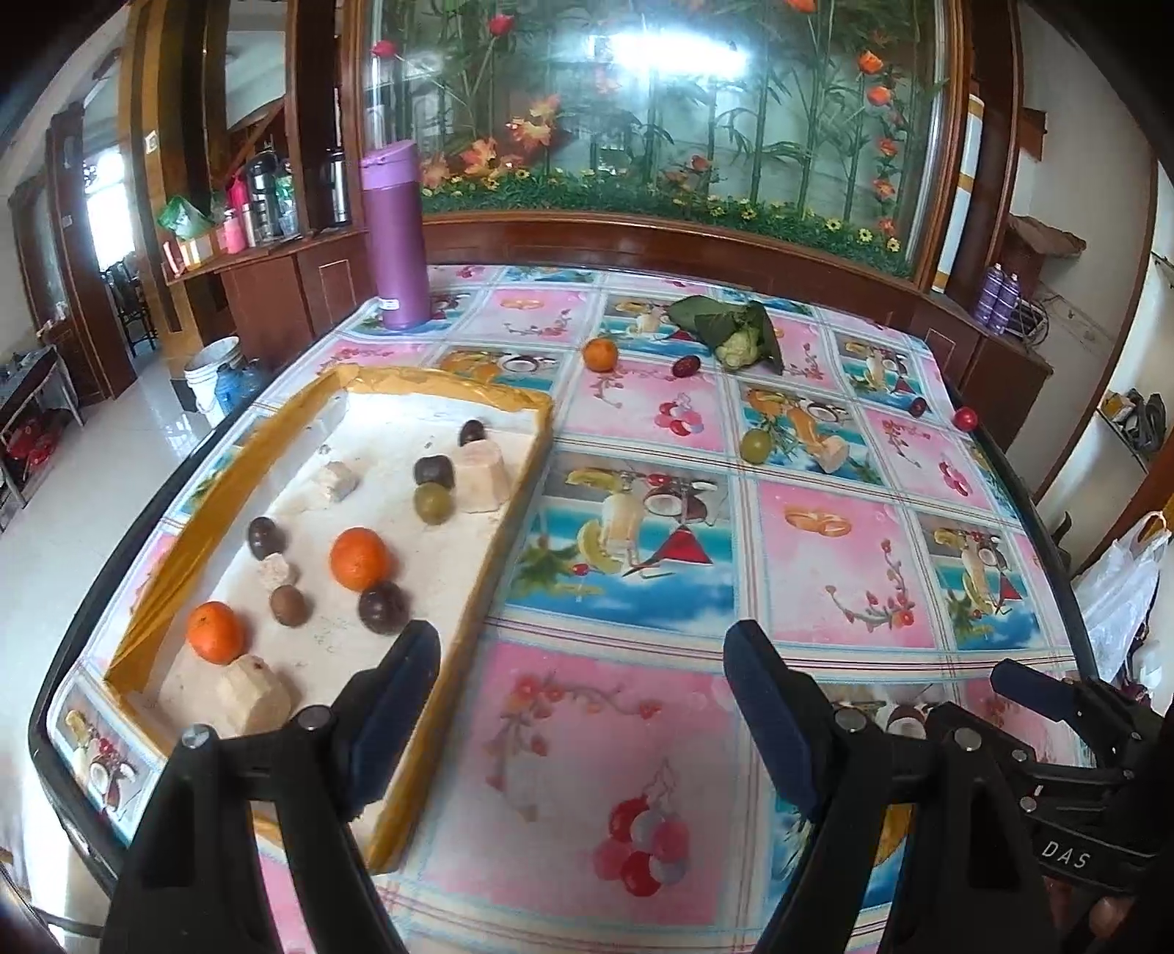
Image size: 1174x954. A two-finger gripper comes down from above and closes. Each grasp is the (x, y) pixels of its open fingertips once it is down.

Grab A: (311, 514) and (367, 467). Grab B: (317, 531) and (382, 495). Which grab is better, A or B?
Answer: A

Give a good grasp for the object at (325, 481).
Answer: [[307, 504], [370, 474]]

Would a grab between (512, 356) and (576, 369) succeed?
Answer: No

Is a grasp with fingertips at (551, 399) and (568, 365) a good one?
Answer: No

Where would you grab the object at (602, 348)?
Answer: [[566, 363], [632, 362]]

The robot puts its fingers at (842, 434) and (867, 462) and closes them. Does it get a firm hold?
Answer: No

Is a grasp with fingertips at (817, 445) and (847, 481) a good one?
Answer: Yes

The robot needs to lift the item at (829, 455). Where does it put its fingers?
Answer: [[815, 448], [842, 478]]

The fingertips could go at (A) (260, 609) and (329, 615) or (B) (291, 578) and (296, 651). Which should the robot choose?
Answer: A

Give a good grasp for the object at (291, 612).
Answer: [[267, 638], [320, 588]]

